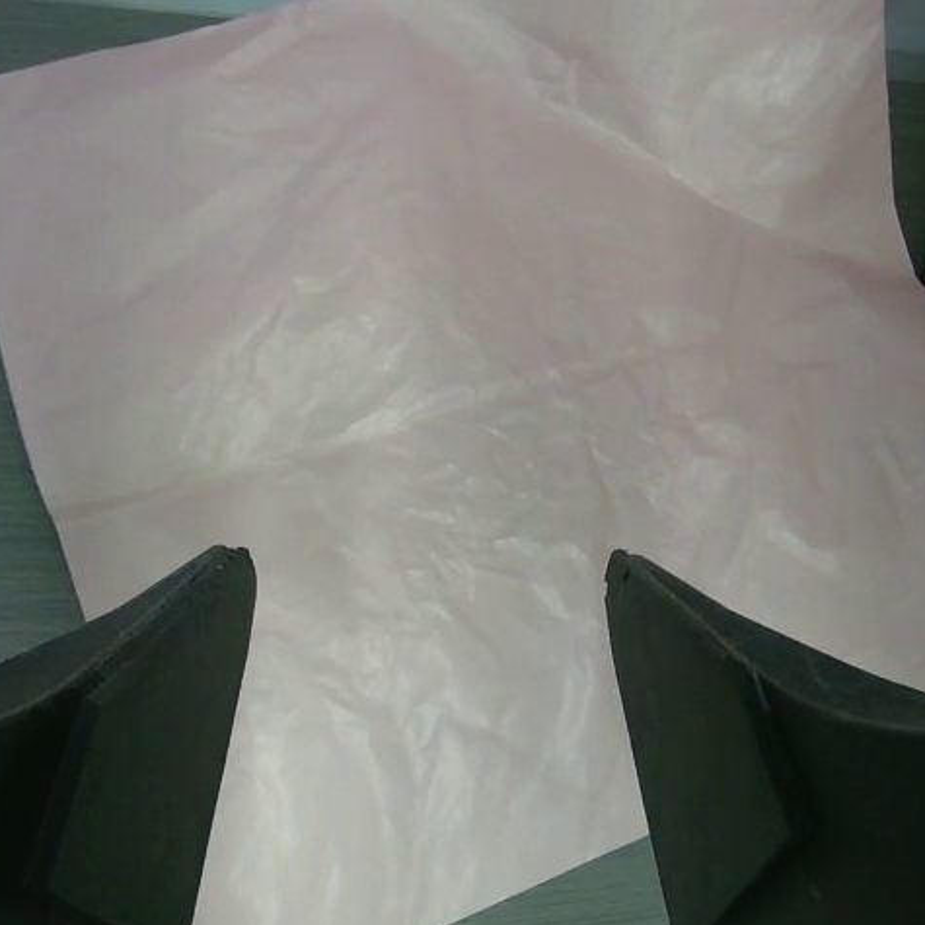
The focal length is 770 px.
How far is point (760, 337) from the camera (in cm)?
48.5
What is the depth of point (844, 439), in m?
0.468
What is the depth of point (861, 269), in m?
0.497
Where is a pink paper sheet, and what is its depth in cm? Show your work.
Pixel: (437, 302)
Edge pixels: (67, 550), (905, 257)
Span in the image = sqrt((905 - 67)**2 + (550 - 257)**2) = 888 px
Physical span ~ 54.2 cm
Depth = focal length * physical span / span in the image = 770 * 54.2 / 888 = 47.0 cm
